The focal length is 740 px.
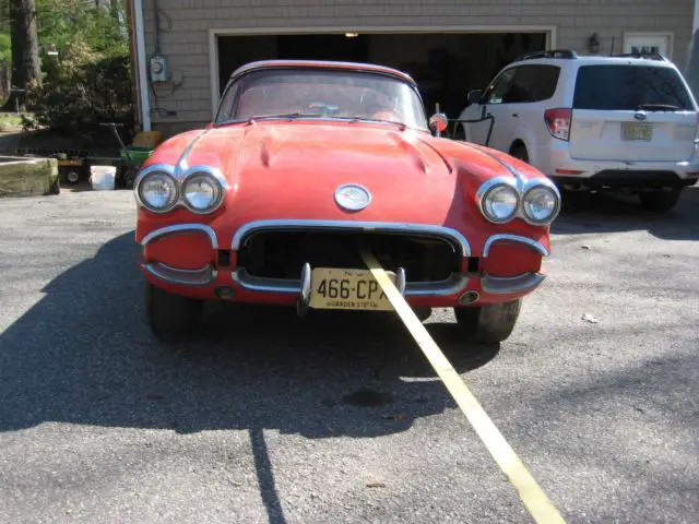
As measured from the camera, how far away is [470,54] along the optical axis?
1802cm

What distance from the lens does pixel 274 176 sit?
11.6 feet

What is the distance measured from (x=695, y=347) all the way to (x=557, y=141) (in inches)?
159

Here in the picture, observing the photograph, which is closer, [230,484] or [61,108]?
[230,484]

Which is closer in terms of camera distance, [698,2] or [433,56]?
[698,2]

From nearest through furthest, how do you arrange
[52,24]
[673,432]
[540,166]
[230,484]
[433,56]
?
1. [230,484]
2. [673,432]
3. [540,166]
4. [433,56]
5. [52,24]

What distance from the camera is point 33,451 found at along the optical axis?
286cm

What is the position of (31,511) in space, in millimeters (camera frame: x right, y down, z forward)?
(-1067, 836, 2469)

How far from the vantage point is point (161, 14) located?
477 inches

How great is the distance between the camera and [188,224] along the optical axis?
11.0ft

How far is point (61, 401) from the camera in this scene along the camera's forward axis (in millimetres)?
3314

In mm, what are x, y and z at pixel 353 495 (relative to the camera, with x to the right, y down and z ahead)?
(14, 828, 2615)

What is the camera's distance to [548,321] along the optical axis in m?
4.68

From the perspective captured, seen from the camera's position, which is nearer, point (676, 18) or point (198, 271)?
point (198, 271)

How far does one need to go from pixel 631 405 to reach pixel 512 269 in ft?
2.74

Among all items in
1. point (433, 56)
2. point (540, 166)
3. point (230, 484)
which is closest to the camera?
point (230, 484)

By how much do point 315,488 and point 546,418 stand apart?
1.18 m

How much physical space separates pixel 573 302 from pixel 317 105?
2.23 meters

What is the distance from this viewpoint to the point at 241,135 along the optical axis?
166 inches

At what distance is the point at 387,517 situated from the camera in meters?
2.48

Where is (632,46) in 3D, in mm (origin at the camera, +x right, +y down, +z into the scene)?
(4935, -3756, 12828)

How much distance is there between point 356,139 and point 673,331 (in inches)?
88.9

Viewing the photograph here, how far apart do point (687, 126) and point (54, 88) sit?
459 inches
